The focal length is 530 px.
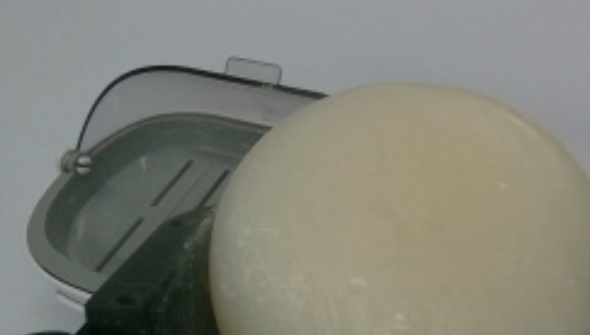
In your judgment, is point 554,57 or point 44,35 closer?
point 554,57

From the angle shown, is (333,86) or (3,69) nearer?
(333,86)

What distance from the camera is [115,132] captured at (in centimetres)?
20.7

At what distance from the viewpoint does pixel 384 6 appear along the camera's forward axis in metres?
0.278

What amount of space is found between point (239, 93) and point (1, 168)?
15.7cm

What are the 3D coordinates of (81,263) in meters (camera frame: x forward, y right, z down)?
(0.176, -0.068, 0.031)

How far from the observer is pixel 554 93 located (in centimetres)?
22.1

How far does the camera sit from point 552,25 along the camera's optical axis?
0.242m

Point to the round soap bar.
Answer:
(413, 280)

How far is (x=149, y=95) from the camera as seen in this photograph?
199 mm

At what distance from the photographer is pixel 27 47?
0.329 metres

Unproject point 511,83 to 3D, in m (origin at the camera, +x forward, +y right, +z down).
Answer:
(0.230, 0.097, -0.038)

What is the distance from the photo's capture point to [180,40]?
0.984ft

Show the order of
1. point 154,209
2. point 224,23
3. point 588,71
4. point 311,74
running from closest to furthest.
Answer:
point 154,209, point 588,71, point 311,74, point 224,23

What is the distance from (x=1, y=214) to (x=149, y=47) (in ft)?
0.369

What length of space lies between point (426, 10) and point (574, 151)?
0.352ft

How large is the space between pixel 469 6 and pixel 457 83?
0.051 meters

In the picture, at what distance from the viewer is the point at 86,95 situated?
0.293m
